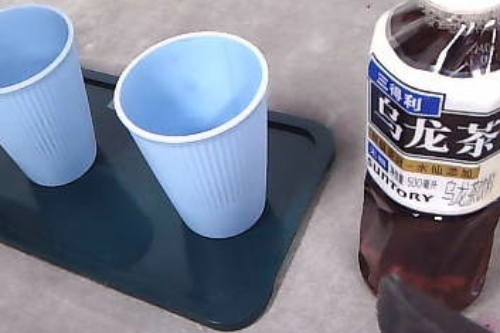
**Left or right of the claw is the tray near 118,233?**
left

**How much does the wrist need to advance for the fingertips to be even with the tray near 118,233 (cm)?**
26.3 cm

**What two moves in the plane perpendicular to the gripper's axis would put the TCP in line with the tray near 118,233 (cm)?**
left 2.7 cm and down 13.1 cm

